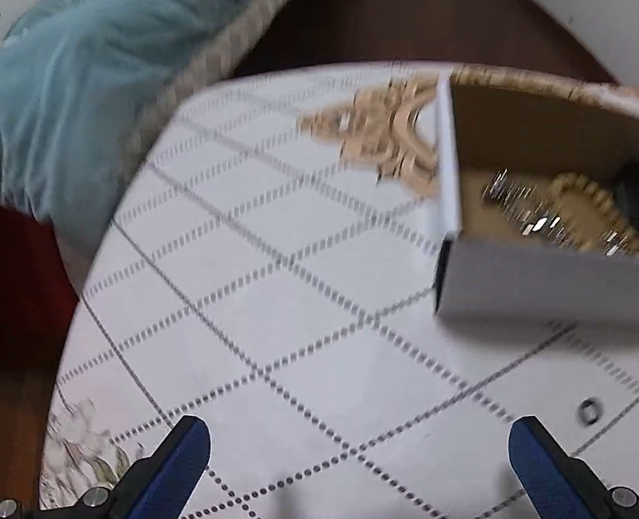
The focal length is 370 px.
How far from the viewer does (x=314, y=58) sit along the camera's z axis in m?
1.29

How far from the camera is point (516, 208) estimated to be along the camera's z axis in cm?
20.8

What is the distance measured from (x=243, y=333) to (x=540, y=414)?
0.529 ft

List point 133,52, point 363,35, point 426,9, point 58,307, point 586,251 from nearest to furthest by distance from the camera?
point 586,251 → point 133,52 → point 58,307 → point 363,35 → point 426,9

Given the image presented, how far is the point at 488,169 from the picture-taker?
0.752 feet

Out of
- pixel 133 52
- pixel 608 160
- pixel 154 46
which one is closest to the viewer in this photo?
pixel 608 160

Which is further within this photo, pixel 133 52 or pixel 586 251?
pixel 133 52

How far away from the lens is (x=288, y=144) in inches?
11.11

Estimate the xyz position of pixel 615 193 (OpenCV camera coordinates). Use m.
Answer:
(0.203, -0.055, 0.195)

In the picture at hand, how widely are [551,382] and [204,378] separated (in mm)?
182

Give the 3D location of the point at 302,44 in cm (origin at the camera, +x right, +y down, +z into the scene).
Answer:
(-9.1, -92.4, 139.1)

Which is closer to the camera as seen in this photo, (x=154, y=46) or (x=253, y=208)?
(x=253, y=208)

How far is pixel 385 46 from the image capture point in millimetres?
1279

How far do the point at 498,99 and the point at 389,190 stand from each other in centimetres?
9.2

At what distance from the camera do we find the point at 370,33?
54.18 inches

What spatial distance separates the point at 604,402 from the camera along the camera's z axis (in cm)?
13.6

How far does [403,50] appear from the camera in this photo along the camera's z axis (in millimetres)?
1240

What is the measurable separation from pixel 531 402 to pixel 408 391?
0.205 feet

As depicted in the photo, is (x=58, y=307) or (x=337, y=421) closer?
(x=337, y=421)

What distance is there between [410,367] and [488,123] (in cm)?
15.5

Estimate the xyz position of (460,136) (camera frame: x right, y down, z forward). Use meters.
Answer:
(0.087, -0.081, 0.216)

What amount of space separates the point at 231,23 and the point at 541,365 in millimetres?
634

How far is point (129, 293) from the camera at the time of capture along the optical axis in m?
0.23
